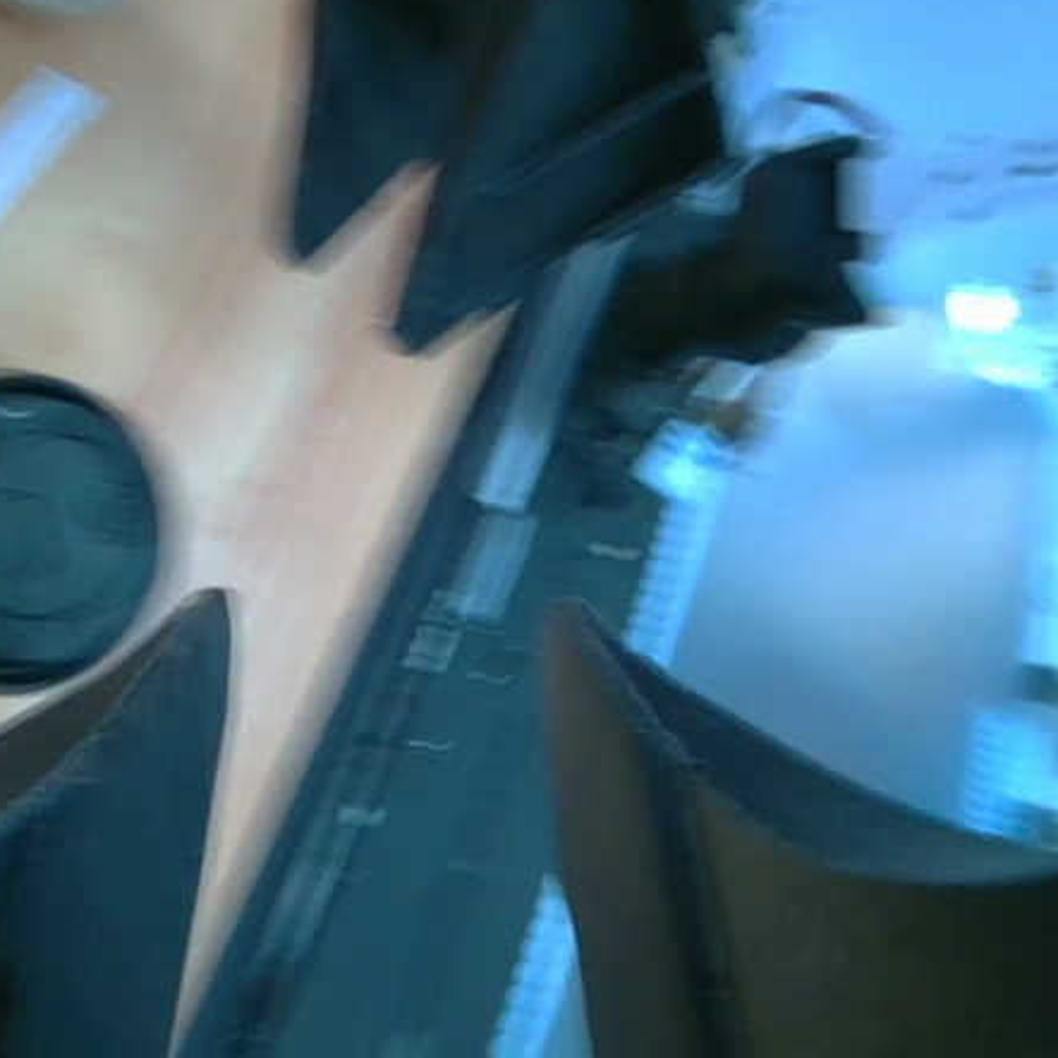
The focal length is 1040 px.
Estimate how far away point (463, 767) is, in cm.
47.0
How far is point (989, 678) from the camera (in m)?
0.756
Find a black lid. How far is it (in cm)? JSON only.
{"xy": [17, 496], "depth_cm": 27.2}
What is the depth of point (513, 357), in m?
0.530
